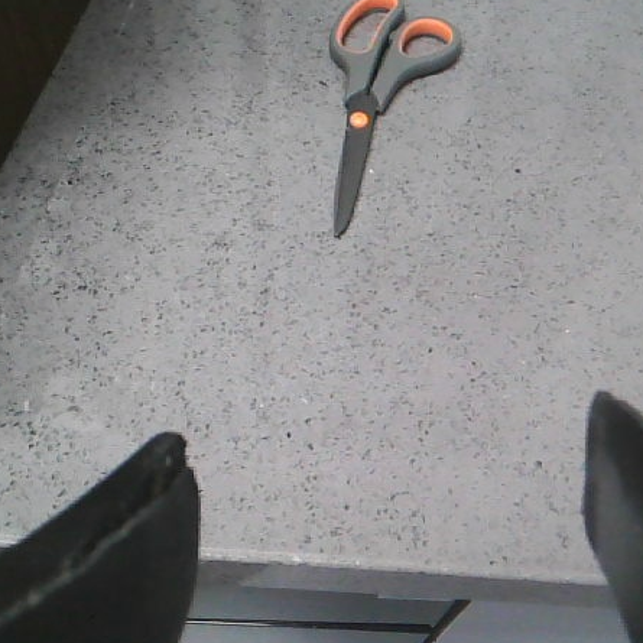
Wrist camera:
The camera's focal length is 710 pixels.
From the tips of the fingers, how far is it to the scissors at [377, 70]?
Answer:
I estimate 35.1 centimeters.
